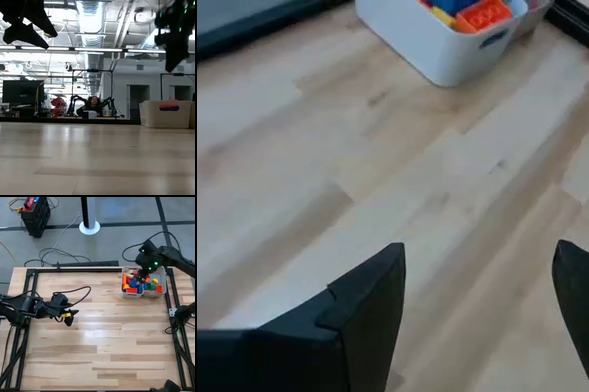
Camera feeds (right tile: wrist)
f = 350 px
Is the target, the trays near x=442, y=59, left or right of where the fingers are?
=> left
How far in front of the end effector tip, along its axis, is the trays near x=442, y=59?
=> around 33.4cm
